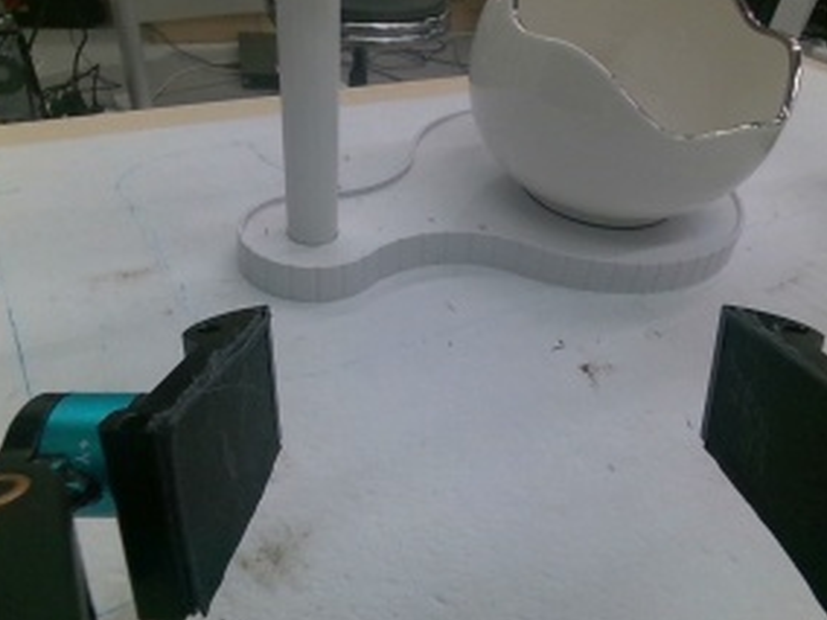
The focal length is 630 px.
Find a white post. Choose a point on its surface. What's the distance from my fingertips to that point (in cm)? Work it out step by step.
Where the fingertips would meet: at (491, 382), depth: about 11.4 cm
White post: at (310, 56), depth: about 20.6 cm
Forward = object depth - fingertip depth = 20.6 - 11.4 = 9.2 cm
Right of the fingertips: about -5.1 cm
Down from the fingertips: about -10.1 cm
Straight-line distance = sqrt(forward^2 + right^2 + down^2) = sqrt(9.2^2 + (-5.1)^2 + (-10.1)^2) = 14.6 cm
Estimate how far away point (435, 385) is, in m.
0.218
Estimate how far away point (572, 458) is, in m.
0.200
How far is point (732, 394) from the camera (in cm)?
10.0
